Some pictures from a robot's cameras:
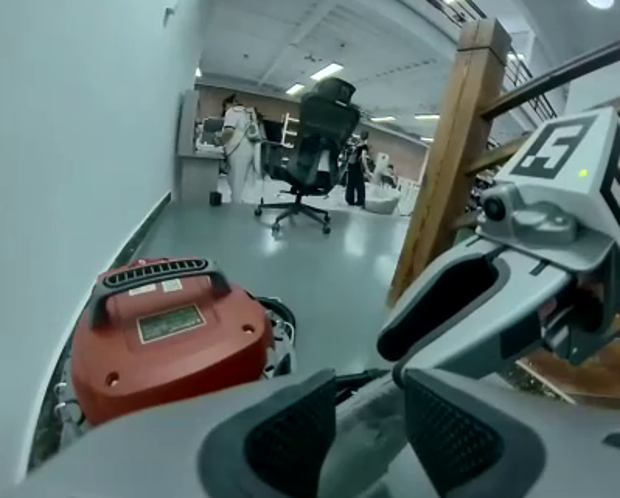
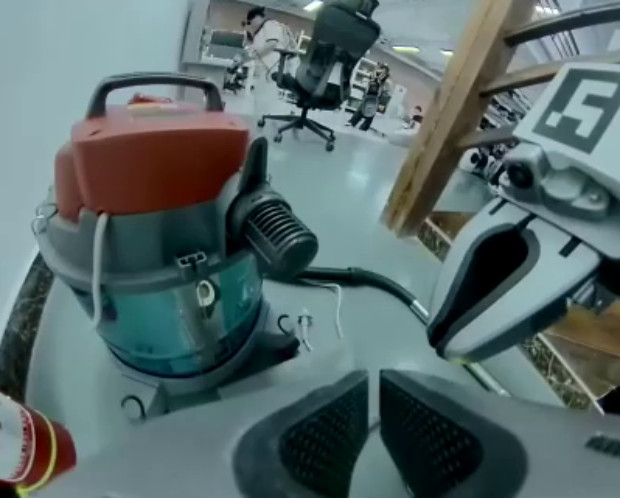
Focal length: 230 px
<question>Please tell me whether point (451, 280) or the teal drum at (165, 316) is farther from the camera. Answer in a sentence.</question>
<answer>Between point (451, 280) and the teal drum at (165, 316), the object deeper in the scene is the teal drum at (165, 316).</answer>
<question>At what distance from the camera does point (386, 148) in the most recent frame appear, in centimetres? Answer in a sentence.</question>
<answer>The camera is separated from point (386, 148) in the most recent frame by 250.6 cm.</answer>
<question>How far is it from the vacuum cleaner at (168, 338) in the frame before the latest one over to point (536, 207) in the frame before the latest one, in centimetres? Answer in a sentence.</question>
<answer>As the crow flies, the vacuum cleaner at (168, 338) in the frame before the latest one to point (536, 207) in the frame before the latest one is 29.0 cm.</answer>
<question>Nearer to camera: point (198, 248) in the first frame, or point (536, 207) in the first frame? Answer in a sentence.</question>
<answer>In the comparison between point (198, 248) in the first frame and point (536, 207) in the first frame, the closer to the camera is point (536, 207) in the first frame.</answer>
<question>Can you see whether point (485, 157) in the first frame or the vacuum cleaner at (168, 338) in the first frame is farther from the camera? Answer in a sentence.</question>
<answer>Of point (485, 157) in the first frame and the vacuum cleaner at (168, 338) in the first frame, the camera is farther from point (485, 157) in the first frame.</answer>
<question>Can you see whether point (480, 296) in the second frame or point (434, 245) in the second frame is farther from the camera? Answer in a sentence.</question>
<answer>For point (480, 296) in the second frame versus point (434, 245) in the second frame, the deeper object is point (434, 245) in the second frame.</answer>
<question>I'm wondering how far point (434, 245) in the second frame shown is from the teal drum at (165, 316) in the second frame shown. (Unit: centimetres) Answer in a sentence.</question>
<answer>distance from the teal drum at (165, 316) in the second frame shown to point (434, 245) in the second frame shown is roughly 99.0 cm</answer>
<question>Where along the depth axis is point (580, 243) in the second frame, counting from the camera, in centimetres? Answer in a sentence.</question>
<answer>The range from the camera to point (580, 243) in the second frame is 6.8 cm.</answer>
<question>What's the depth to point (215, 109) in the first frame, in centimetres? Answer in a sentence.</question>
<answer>Looking through the camera, point (215, 109) in the first frame is about 518.8 cm away.</answer>
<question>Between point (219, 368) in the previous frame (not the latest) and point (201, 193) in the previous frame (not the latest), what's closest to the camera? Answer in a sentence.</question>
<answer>Between point (219, 368) in the previous frame (not the latest) and point (201, 193) in the previous frame (not the latest), the one more in the foreground is point (219, 368) in the previous frame (not the latest).</answer>
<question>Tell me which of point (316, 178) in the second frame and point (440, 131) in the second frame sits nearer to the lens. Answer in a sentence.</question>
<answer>Between point (316, 178) in the second frame and point (440, 131) in the second frame, the lens is nearest to point (440, 131) in the second frame.</answer>
